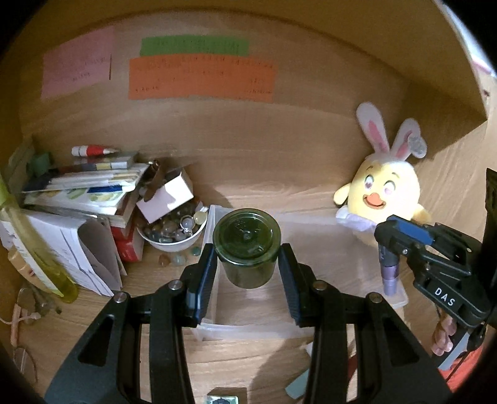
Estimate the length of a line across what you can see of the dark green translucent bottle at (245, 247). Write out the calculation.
Actual span ≈ 4.0 cm
Edges: (213, 240), (277, 255)
Span in the image = √((277 - 213)² + (255 - 240)²) = 66 px
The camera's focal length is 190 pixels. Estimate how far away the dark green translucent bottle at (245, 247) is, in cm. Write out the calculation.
Depth = focal length · actual span / span in the image = 190 · 4.0 / 66 = 11.5 cm
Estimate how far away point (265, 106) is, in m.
0.26
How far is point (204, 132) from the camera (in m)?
0.26
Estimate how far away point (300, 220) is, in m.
0.33
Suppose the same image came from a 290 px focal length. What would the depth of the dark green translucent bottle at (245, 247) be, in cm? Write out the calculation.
Depth = focal length · actual span / span in the image = 290 · 4.0 / 66 = 17.6 cm
